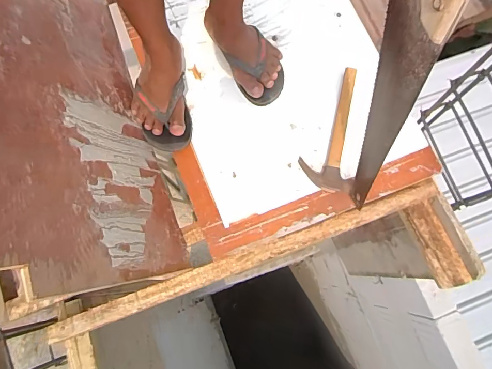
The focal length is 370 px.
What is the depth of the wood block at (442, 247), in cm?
76.4
